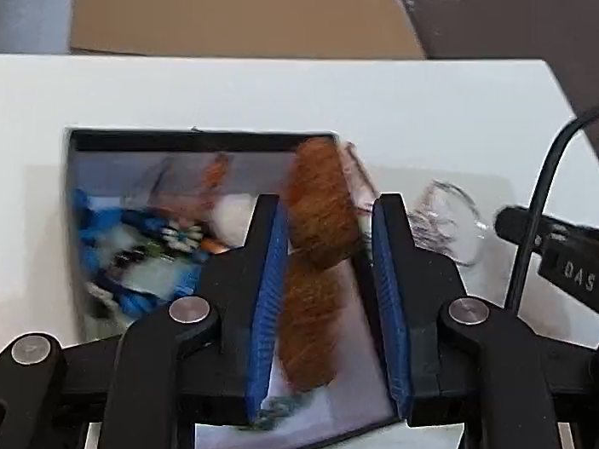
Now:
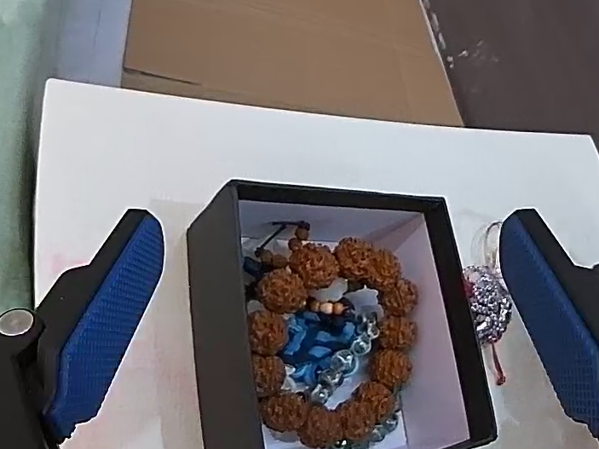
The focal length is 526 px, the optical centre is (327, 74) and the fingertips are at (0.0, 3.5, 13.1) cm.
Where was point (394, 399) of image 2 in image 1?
[308, 368]
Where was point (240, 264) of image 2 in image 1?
[79, 223]
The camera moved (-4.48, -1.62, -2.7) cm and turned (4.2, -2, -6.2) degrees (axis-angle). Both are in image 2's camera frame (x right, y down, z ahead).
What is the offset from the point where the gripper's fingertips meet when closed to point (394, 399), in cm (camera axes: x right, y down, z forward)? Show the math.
Same point in image 1: (308, 368)
Lens distortion: too large to triangulate
Estimated depth ≈ 19.7 cm
Right of the camera ≈ 2.9 cm
Down from the camera ≈ 14.2 cm
From the fingertips = (right, down, depth) − fingertips = (2.9, 14.2, 19.7) − (0.0, 3.5, 13.1) = (2.9, 10.7, 6.6) cm
Between the fingers? no
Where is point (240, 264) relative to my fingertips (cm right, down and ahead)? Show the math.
Same point in image 1: (79, 223)
Lens distortion: too large to triangulate
Estimated depth ≈ 16.5 cm
Right of the camera ≈ -2.9 cm
Down from the camera ≈ 6.3 cm
From the fingertips = (right, down, depth) − fingertips = (-2.9, 6.3, 16.5) − (0.0, 3.5, 13.1) = (-2.9, 2.8, 3.4) cm
Between the fingers? no
